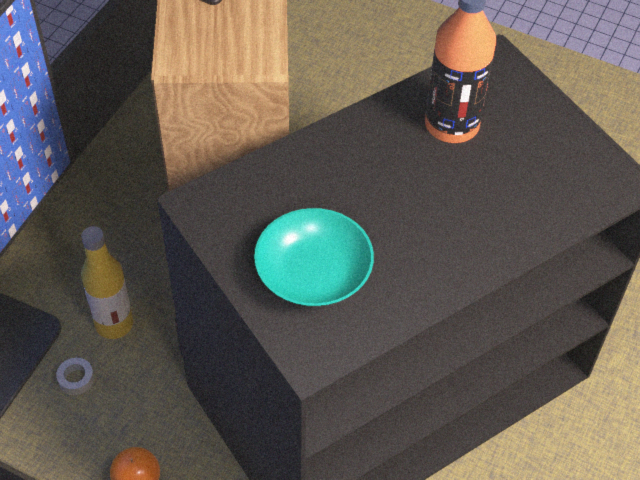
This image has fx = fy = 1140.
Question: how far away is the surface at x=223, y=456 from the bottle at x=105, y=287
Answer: 0.30 m

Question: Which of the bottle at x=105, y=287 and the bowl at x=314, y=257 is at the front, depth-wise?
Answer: The bowl

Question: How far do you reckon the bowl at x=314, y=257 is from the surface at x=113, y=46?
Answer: 0.81 m

